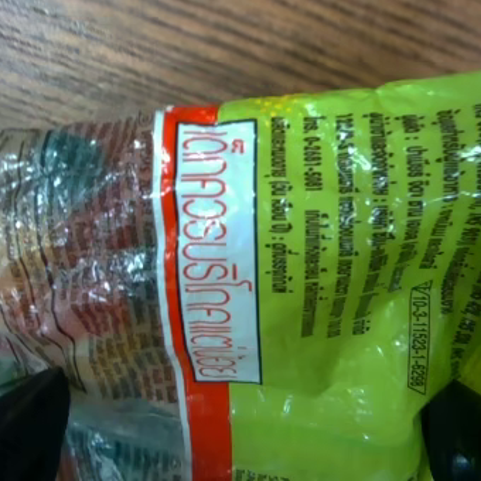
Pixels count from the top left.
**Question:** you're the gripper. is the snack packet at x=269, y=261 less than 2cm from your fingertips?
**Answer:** nope

